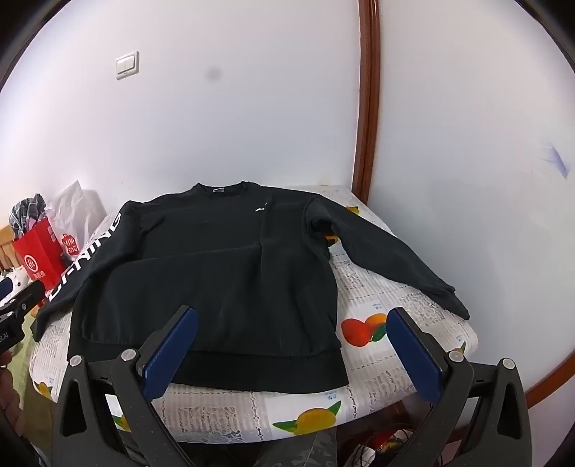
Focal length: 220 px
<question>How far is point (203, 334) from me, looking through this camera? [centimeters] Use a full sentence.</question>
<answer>The z-distance from the camera to point (203, 334) is 29.3 cm.</answer>
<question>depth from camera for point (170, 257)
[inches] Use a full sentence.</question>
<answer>The estimated depth of point (170, 257) from the camera is 16.3 in.</answer>
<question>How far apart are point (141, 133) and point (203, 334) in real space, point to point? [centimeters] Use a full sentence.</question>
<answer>Going straight from point (141, 133) to point (203, 334) covers 69.6 cm.</answer>
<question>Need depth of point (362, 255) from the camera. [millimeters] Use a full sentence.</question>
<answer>The distance between the lens and point (362, 255) is 451 mm.</answer>
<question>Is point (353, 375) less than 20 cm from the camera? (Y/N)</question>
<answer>N</answer>
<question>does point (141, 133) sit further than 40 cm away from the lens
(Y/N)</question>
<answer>Y</answer>
